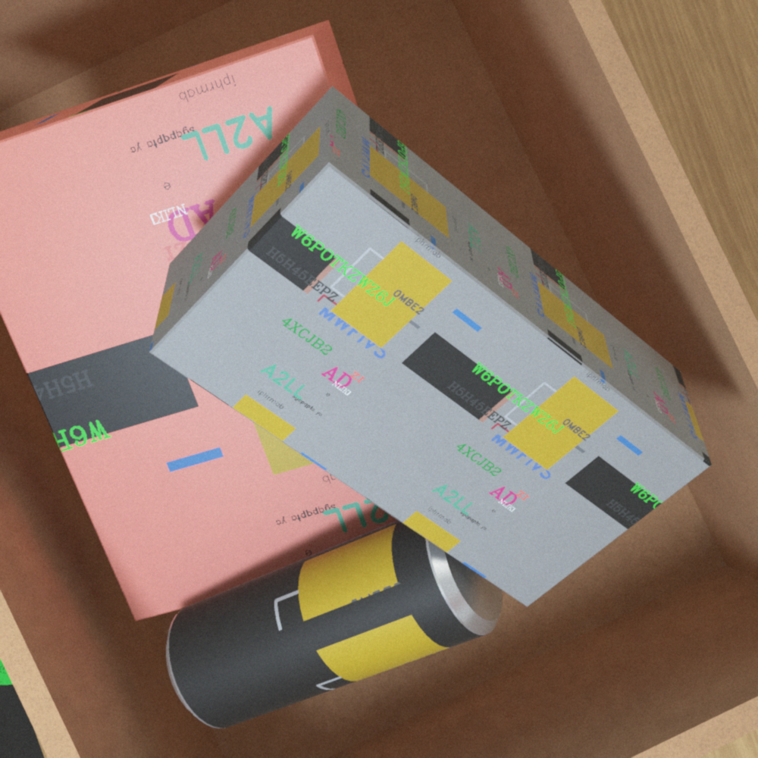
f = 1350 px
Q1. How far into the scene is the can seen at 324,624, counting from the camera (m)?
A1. 0.517 m.

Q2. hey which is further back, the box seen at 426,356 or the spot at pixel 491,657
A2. The spot at pixel 491,657.

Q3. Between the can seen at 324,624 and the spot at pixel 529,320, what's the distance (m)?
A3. 0.154 m.

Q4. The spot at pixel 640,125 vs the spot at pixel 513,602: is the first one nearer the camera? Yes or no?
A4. Yes.

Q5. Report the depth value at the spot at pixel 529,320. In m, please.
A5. 0.440 m.

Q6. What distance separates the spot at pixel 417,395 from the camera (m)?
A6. 0.456 m.

